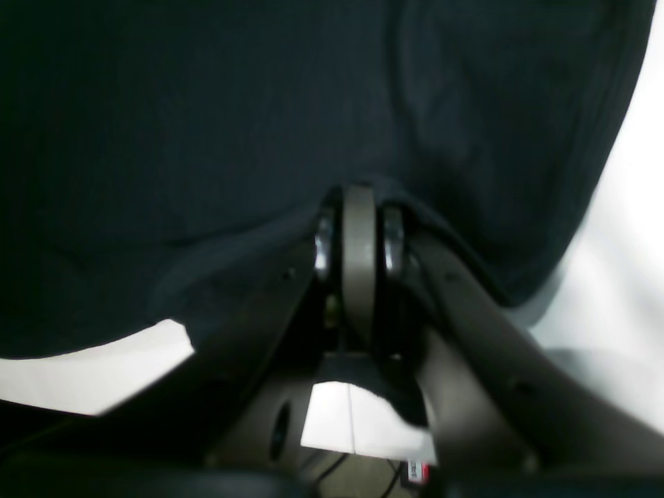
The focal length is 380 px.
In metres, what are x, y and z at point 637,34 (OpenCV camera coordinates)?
(0.131, -0.092, 0.151)

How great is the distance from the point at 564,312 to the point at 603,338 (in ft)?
0.07

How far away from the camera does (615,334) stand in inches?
6.51

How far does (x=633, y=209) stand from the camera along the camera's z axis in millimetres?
160

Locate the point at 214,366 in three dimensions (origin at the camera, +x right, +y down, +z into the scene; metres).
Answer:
(-0.019, 0.019, 0.063)

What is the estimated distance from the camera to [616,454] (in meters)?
0.04

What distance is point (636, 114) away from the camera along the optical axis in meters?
0.15

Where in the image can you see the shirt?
(200, 138)

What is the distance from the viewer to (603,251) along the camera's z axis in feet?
0.54

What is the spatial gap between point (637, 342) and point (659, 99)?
0.357 ft

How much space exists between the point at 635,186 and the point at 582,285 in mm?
50

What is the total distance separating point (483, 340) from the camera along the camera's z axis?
6.3cm

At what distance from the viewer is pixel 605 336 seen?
0.17 m

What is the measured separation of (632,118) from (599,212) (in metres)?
0.04

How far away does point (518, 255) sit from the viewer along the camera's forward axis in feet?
0.55
